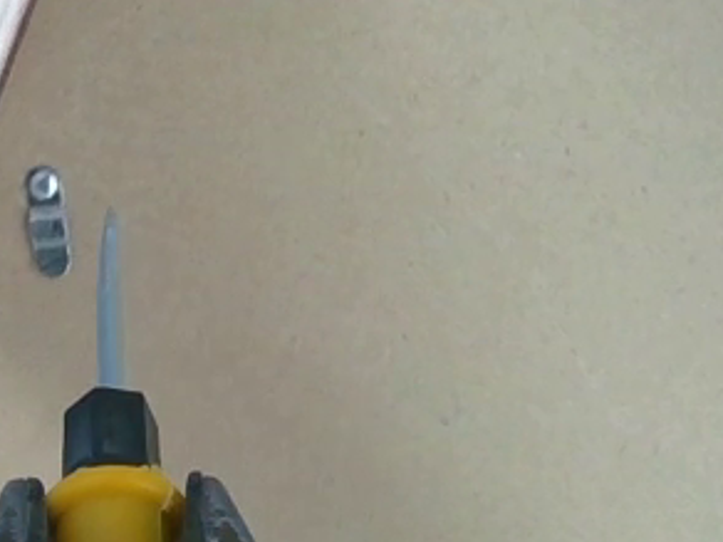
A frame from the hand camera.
what is distance between pixel (588, 179) and pixel (80, 421)
I need it in cm.
I'd say 14.6 cm.
Checking: how far is pixel (345, 65) from my camera right now? I need it in cm.
23.0 cm or so.
Please compare pixel (40, 117) and pixel (80, 421) and say which is nearer to the camera.
It looks like pixel (80, 421) is nearer.
Q: distance between pixel (40, 117) and pixel (159, 256)? I need it in cm.
Looks like 3.9 cm.
From the camera, how far is pixel (588, 179)? I need it in cm.
Looks like 24.9 cm.
Find the depth of pixel (159, 256). I need it in cm.
Roughly 23.0 cm from the viewpoint.
Please determine how far apart pixel (219, 382) and pixel (362, 491) are. I need it in cm.
Estimated: 4.5 cm.
How far is pixel (362, 491) from me, looking through this camera? I need it in cm.
Around 25.7 cm.
